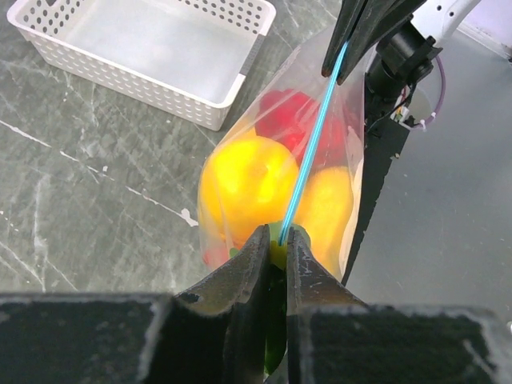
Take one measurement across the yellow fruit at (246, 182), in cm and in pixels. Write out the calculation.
Real size ≈ 7.2 cm
Edge pixels: (227, 237), (263, 137)
Apparent size = sqrt((263 - 227)^2 + (237 - 137)^2) = 106 px
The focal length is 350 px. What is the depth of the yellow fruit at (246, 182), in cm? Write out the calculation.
Distance from the camera = focal length * real size / apparent size = 350 * 7.2 / 106 = 23.8 cm
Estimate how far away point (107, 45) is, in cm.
52.9
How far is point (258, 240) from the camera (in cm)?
12.4
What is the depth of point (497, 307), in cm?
54.3
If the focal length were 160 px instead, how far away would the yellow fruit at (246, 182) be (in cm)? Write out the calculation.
Distance from the camera = focal length * real size / apparent size = 160 * 7.2 / 106 = 10.9 cm
